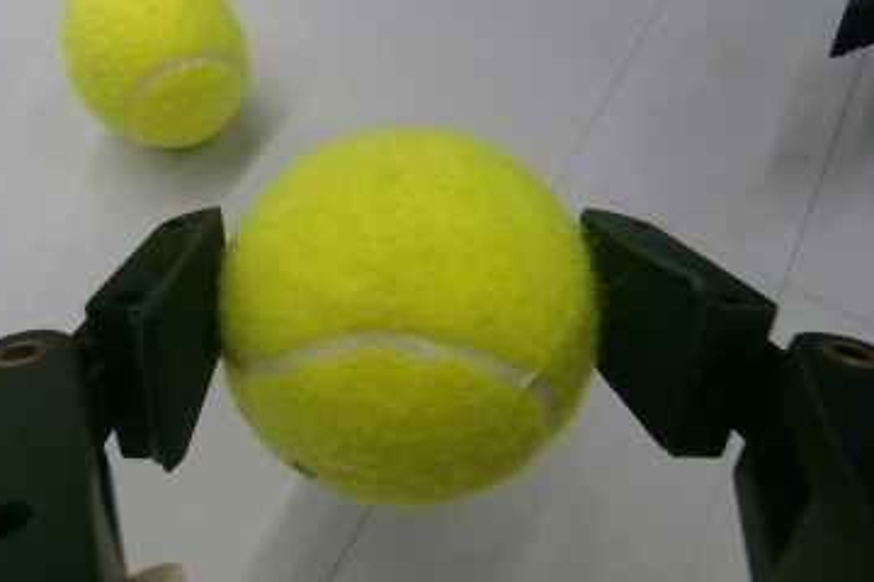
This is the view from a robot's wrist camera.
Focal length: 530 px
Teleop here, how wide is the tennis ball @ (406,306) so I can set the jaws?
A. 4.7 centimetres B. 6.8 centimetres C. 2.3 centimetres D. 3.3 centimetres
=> B
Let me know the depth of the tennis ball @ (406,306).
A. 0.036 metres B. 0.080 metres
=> B
